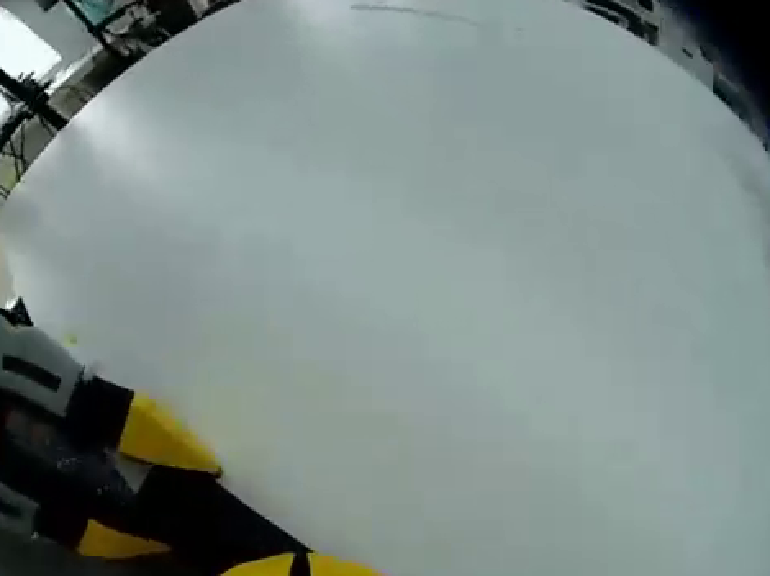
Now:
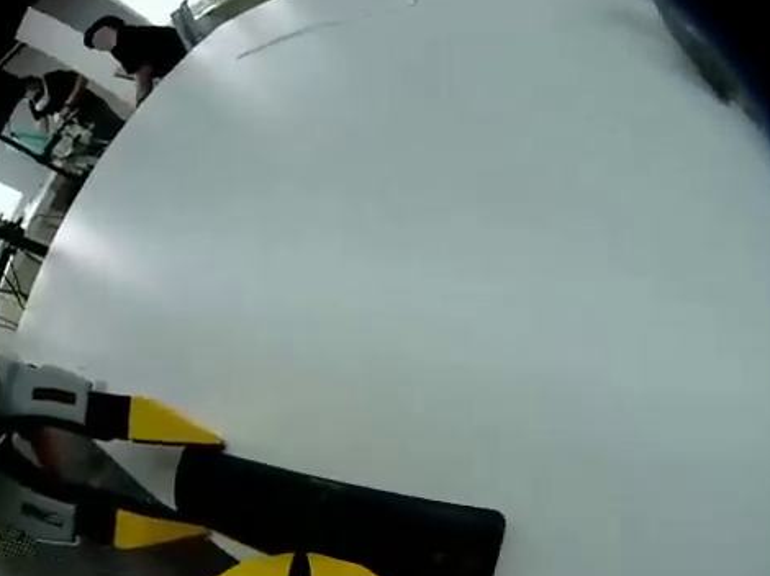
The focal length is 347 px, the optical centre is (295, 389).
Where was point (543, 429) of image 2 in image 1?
[514, 559]
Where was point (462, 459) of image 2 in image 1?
[439, 560]
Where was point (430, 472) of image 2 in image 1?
[407, 561]
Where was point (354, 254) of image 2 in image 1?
[416, 309]
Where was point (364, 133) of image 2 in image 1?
[470, 167]
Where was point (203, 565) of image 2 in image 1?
[157, 564]
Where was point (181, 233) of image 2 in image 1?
[220, 176]
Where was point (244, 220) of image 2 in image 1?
[302, 198]
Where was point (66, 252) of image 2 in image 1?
[84, 138]
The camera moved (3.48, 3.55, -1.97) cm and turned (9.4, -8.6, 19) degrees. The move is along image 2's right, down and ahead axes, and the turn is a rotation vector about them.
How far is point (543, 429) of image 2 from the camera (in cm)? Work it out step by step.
Match in image 1: (514, 559)
Lens distortion: too large to triangulate
Estimated depth ≈ 10.2 cm
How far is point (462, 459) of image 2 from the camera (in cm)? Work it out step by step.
Match in image 1: (439, 560)
Lens distortion: too large to triangulate
Estimated depth ≈ 11.7 cm
